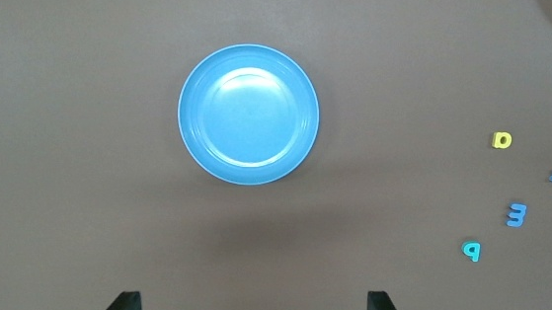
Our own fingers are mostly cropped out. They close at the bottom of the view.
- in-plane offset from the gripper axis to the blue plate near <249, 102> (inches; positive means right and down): [-1.3, -4.1]
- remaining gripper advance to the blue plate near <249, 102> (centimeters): 39.9
